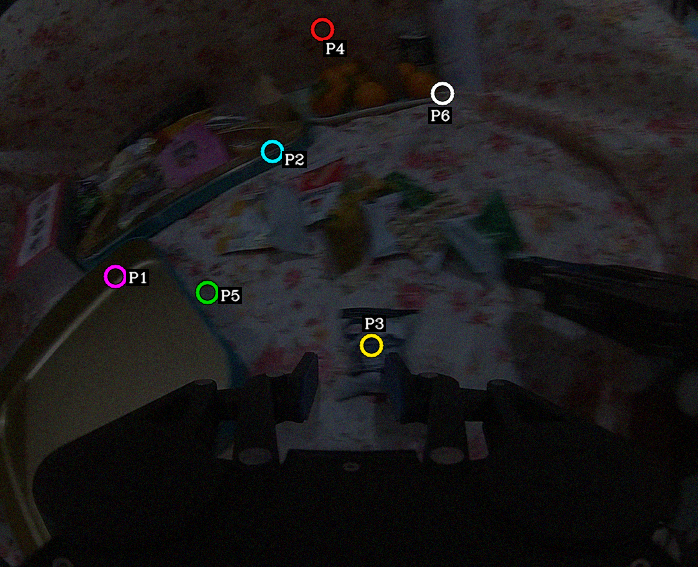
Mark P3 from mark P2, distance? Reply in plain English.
Somewhere around 223 millimetres.
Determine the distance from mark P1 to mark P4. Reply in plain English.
403 millimetres
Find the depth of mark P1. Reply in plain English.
The depth is 257 millimetres.
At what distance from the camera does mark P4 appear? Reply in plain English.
It's 348 millimetres away.
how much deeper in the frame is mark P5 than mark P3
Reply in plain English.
My estimate is 37 millimetres.
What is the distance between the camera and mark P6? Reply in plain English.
That's 387 millimetres.
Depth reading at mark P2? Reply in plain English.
Estimated at 309 millimetres.
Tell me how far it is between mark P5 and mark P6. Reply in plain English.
Just about 391 millimetres.
